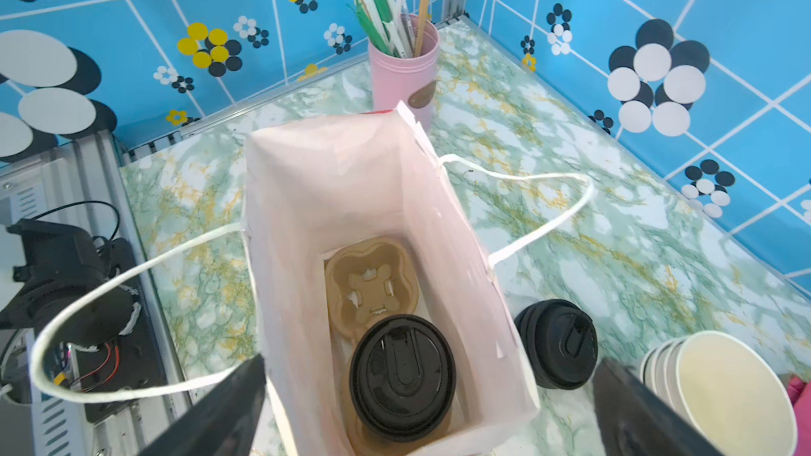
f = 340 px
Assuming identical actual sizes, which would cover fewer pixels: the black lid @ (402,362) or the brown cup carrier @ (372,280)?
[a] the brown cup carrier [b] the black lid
a
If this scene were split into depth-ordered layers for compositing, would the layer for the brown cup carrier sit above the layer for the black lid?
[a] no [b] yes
a
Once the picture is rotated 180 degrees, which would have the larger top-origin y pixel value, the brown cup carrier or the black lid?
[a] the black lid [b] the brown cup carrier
b
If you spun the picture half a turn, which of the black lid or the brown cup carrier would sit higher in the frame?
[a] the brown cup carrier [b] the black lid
b
